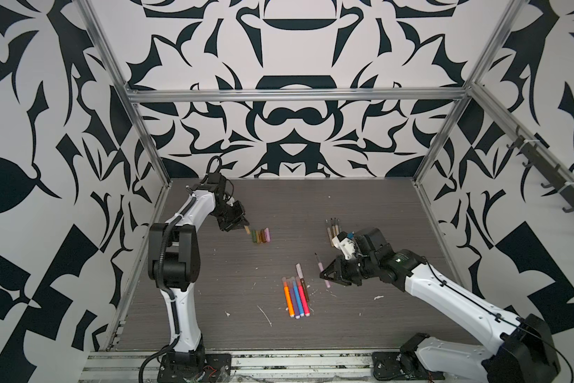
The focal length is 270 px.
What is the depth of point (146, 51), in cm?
85.4
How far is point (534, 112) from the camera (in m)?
0.711
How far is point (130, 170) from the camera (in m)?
1.001
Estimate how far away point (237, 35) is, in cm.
81.3
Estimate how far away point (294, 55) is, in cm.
86.5
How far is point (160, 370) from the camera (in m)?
0.745
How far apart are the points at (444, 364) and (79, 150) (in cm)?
105.7
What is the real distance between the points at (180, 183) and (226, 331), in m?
0.700
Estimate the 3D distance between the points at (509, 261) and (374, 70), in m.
0.722
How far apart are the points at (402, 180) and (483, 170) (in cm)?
37.8
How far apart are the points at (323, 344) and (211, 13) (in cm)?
102.7
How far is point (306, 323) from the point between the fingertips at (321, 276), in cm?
17.5
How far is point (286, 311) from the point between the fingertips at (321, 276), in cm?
18.2
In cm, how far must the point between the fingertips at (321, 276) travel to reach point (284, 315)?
19.0
